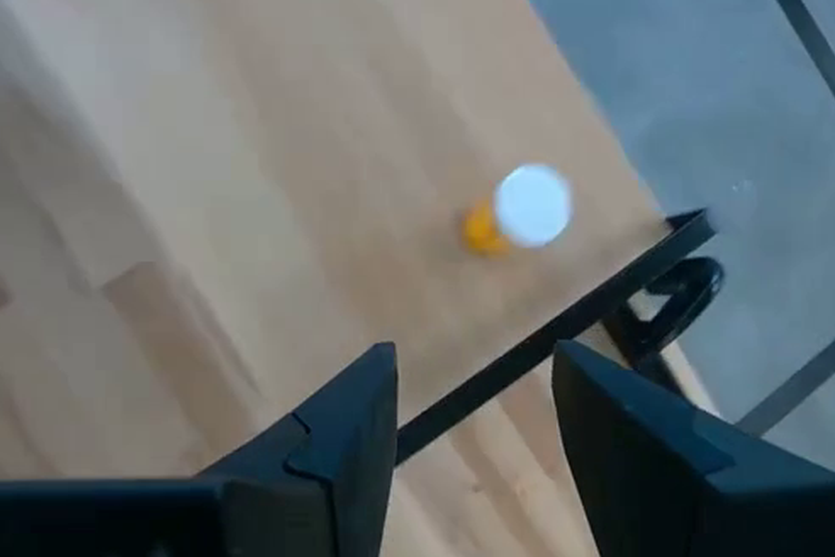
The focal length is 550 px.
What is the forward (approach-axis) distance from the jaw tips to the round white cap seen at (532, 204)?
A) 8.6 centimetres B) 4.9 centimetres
A
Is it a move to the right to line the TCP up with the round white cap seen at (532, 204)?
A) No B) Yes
B
